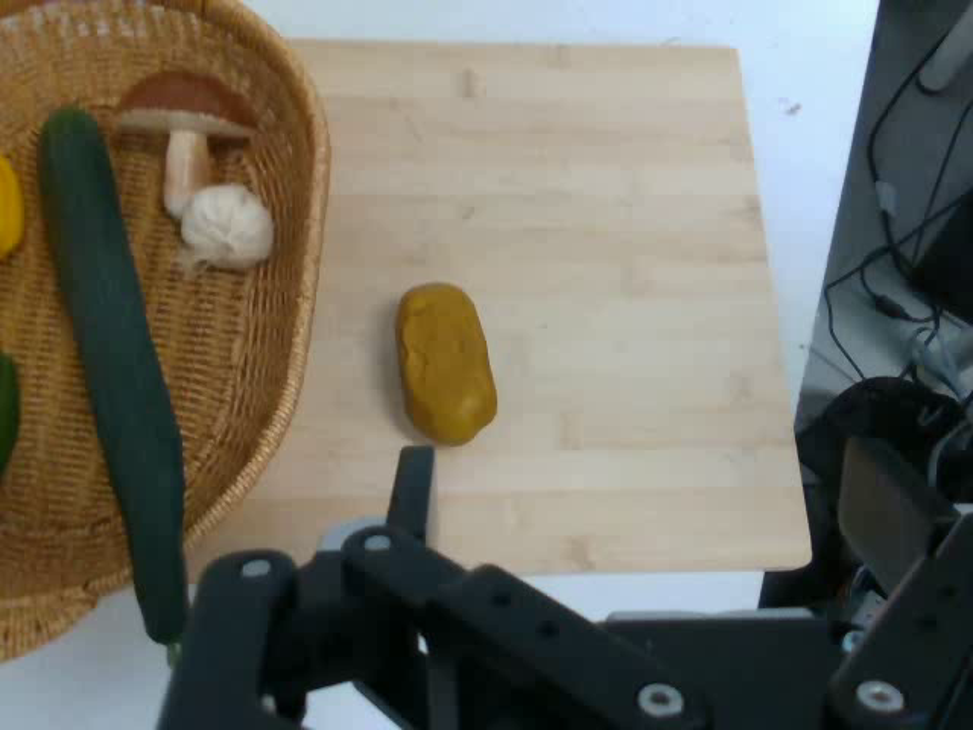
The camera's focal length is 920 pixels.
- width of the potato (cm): 4.9
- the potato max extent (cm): 9.3
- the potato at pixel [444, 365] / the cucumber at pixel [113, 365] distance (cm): 16.6
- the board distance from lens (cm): 56.9
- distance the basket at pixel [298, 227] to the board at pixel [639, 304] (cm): 21.0
